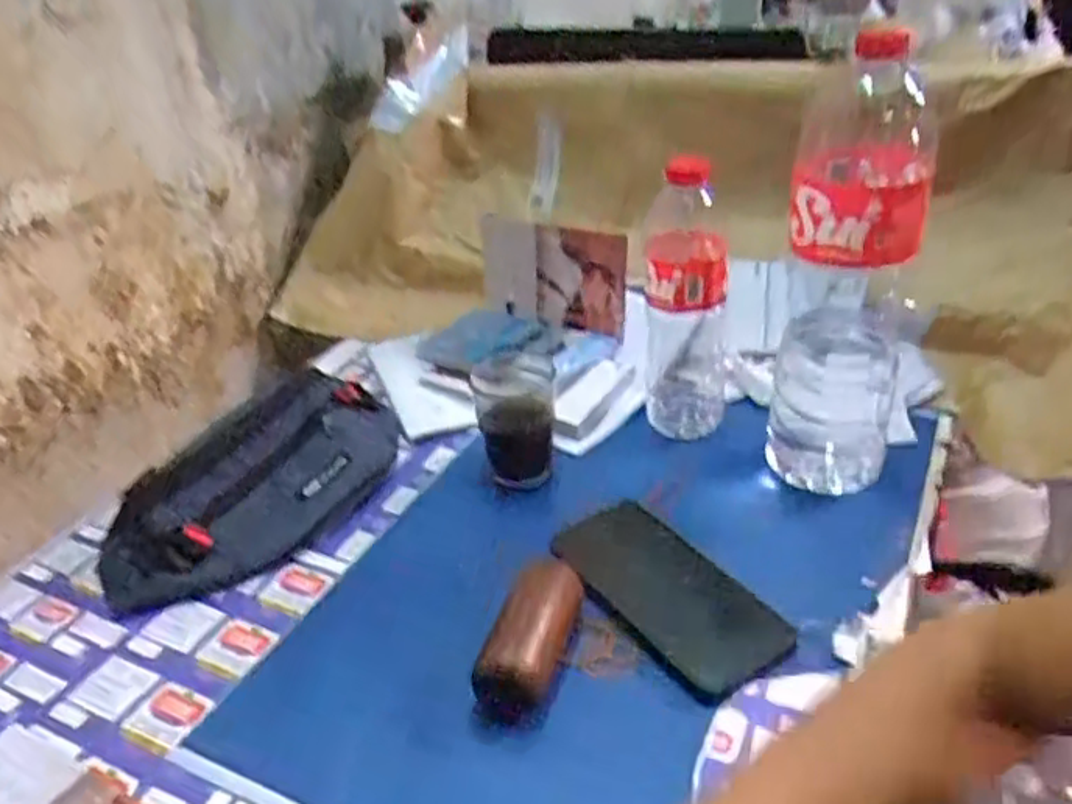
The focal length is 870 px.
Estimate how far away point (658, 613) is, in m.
0.561
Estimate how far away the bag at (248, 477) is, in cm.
66.3
